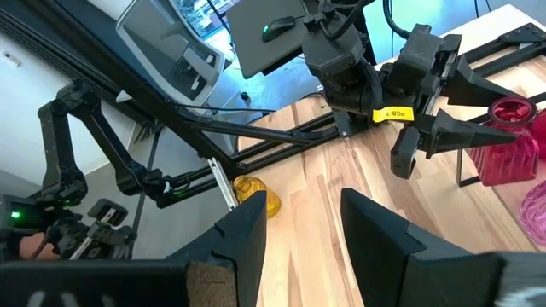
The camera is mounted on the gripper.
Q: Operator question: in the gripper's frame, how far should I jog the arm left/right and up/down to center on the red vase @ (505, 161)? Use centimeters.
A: Right 24.9 centimeters / down 6.2 centimeters.
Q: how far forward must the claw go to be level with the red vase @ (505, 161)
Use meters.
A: 0.195 meters.
